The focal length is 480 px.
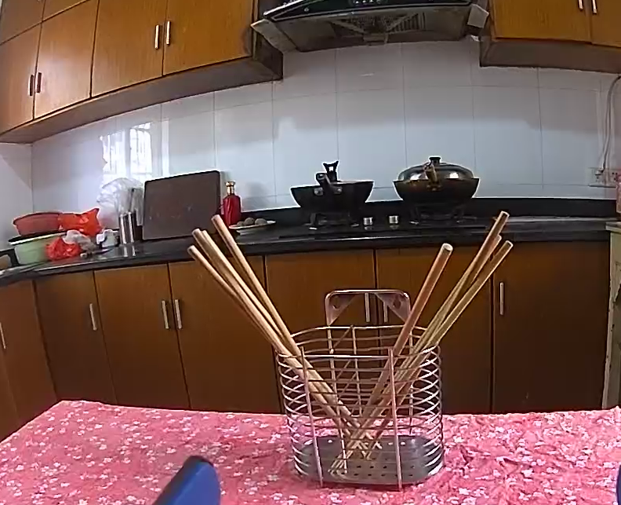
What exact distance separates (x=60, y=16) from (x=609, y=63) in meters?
2.514

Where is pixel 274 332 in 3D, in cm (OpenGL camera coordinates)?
(-3.2, -7.0, -42.5)

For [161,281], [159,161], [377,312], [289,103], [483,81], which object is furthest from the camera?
[159,161]

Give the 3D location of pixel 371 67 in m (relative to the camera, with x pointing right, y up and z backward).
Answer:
(0.231, 0.816, -2.011)

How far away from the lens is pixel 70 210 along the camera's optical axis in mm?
2464

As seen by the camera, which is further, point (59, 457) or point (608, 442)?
point (59, 457)

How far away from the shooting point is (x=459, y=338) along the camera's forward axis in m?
1.490

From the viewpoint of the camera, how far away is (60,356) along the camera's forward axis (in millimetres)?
1896

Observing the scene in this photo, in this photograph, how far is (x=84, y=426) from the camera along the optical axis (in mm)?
569

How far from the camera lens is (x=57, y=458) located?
48.5 centimetres

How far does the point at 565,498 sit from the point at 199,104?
7.343ft

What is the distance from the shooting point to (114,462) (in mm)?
476

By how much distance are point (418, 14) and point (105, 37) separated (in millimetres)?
1356

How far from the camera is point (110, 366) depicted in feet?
5.998

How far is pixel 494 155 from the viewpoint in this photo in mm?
1919

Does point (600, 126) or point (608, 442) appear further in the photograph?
point (600, 126)

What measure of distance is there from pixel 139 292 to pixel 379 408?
1.516 metres

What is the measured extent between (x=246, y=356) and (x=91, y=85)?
1404mm

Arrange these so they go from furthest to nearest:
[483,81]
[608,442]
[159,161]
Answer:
1. [159,161]
2. [483,81]
3. [608,442]

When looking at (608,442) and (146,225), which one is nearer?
(608,442)

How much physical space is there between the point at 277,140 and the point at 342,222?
0.588 metres

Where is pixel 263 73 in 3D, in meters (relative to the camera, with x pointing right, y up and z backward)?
(-0.229, 0.772, -1.992)

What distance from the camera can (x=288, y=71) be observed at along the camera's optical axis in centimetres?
209.9
